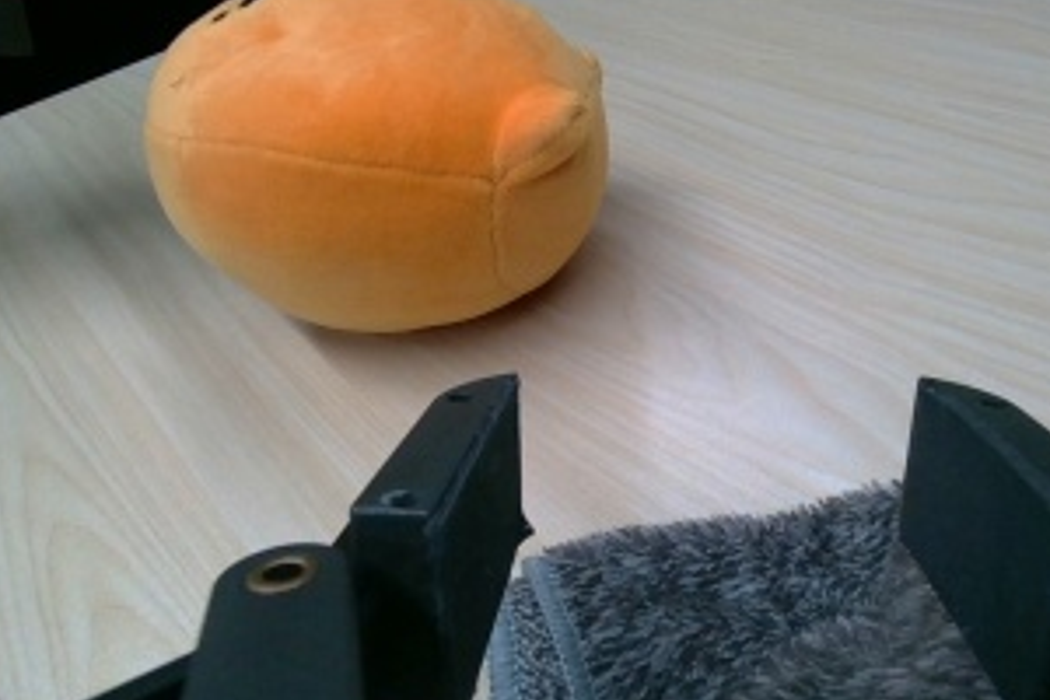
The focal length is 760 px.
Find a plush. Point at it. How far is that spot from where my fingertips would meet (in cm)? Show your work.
Where the fingertips would meet: at (699, 418), depth ≈ 11.2 cm
Plush: at (379, 138), depth ≈ 20.0 cm
Ahead = object depth − fingertip depth = 20.0 − 11.2 = 8.8 cm
Right of the fingertips ≈ -7.7 cm
Down from the fingertips ≈ -6.9 cm
Straight-line distance = √(ahead² + right² + down²) = √(8.8² + (-7.7)² + (-6.9)²) = 13.6 cm
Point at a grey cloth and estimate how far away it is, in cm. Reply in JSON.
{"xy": [729, 656], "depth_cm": 14.6}
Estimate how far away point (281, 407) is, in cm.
25.3
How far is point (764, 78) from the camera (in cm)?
37.0
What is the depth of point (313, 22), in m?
0.204
